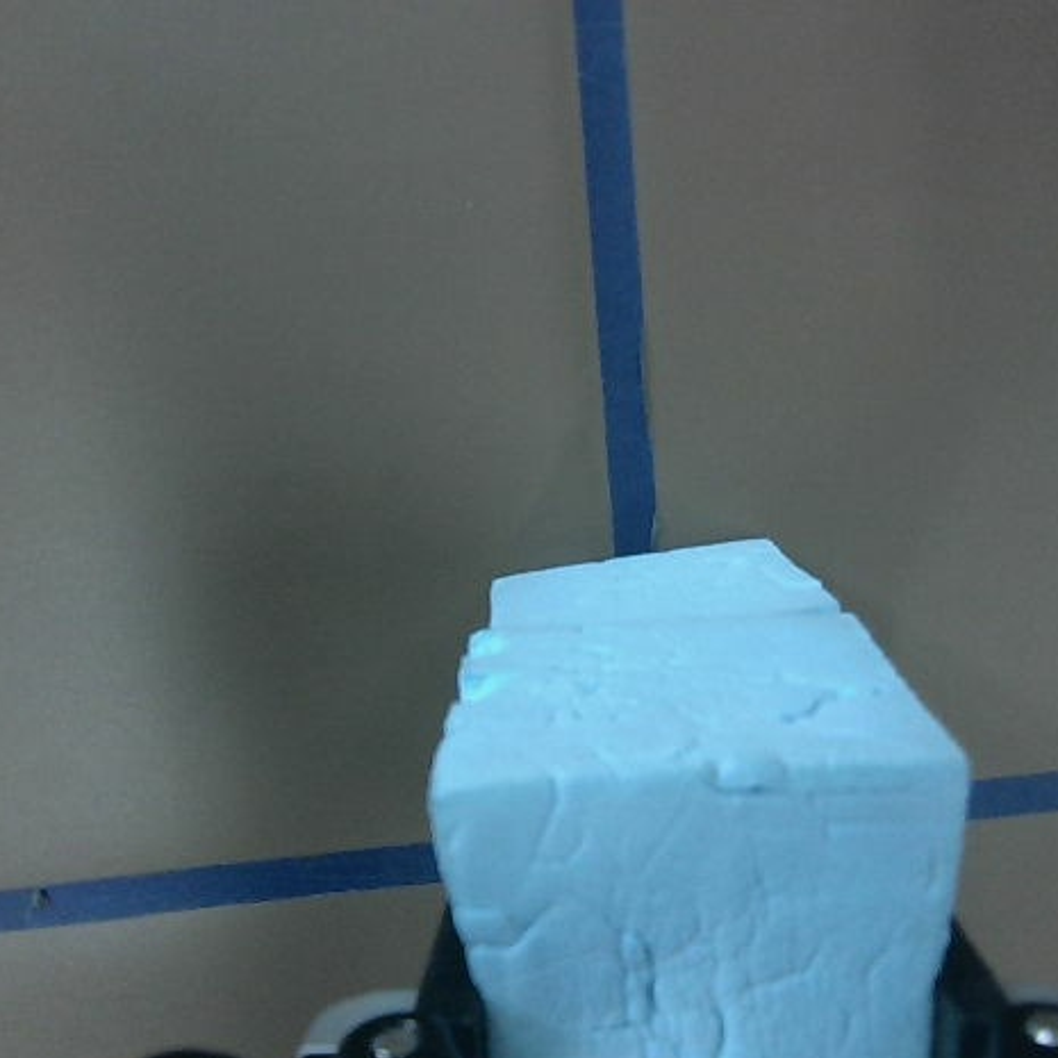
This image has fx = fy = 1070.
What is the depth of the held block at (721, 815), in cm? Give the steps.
True span: about 6.3 cm
Endpoints: (431, 815), (965, 815)
Span in pixels = 965 - 431 = 534 px
Distance from the camera = focal length * true span / span in pixels = 1070 * 6.3 / 534 = 12.6 cm
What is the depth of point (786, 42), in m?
0.211
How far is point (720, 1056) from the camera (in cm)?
13.1
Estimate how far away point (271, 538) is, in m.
0.231
